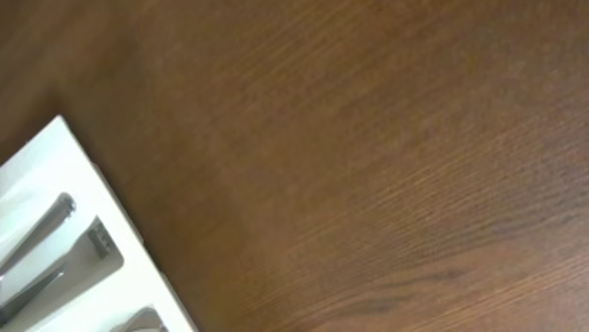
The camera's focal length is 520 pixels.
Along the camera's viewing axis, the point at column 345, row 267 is 365mm out.
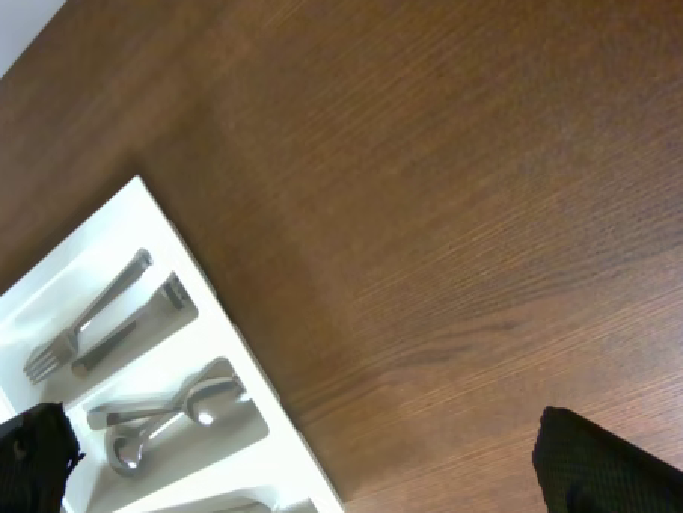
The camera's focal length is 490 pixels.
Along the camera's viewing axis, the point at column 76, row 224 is 438mm out.
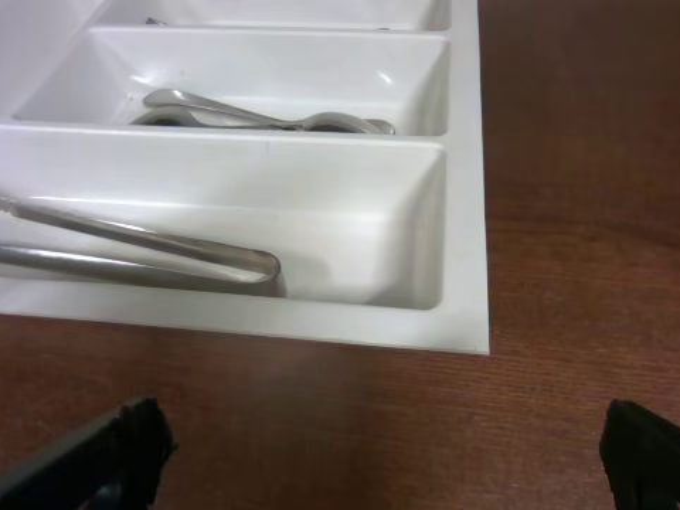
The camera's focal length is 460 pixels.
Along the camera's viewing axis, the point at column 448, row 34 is 278mm out.
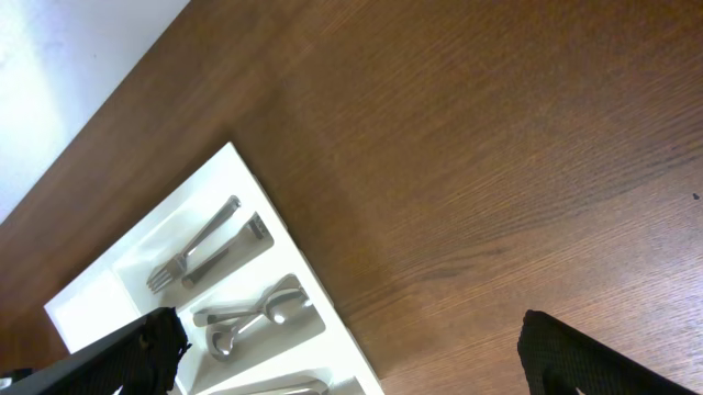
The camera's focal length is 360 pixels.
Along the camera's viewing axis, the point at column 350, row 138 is 373mm out.
